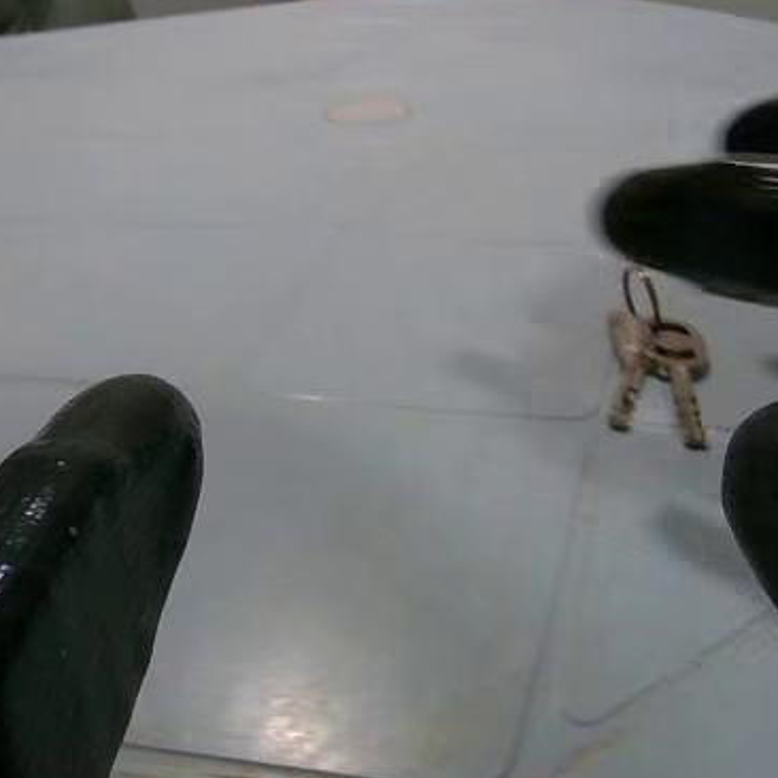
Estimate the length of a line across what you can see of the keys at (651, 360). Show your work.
Actual span ≈ 2.5 cm
Edges: (617, 360), (711, 360)
Span in the image = 711 − 617 = 94 px
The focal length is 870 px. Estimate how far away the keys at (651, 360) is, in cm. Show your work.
Distance = focal length × actual span / span in the image = 870 × 2.5 / 94 = 23.1 cm
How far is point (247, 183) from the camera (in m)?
0.39
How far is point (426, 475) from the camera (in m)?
0.21
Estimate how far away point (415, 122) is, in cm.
45.6
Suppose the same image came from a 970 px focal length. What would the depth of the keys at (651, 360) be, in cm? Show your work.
Distance = focal length × actual span / span in the image = 970 × 2.5 / 94 = 25.8 cm
